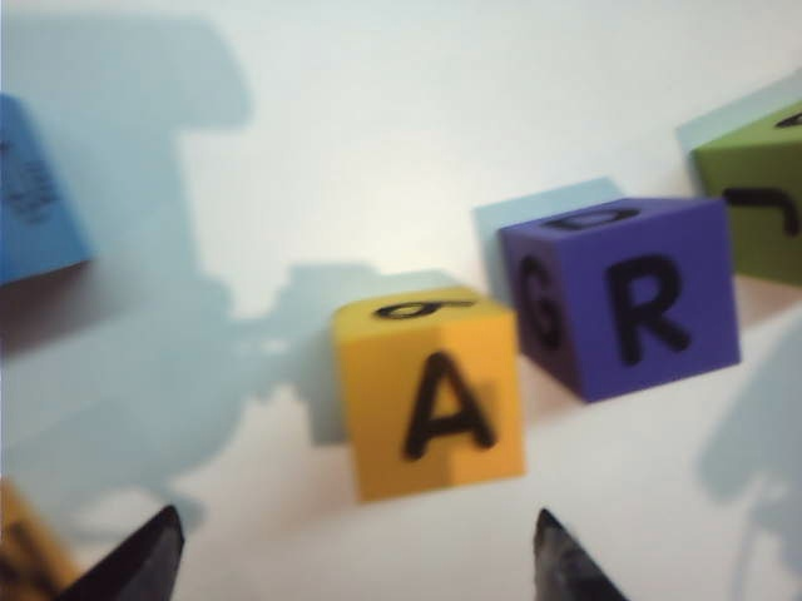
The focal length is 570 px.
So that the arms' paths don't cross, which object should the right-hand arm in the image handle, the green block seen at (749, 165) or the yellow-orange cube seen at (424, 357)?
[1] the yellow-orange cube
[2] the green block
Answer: 2
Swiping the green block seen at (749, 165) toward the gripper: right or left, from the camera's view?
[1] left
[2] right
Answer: 1
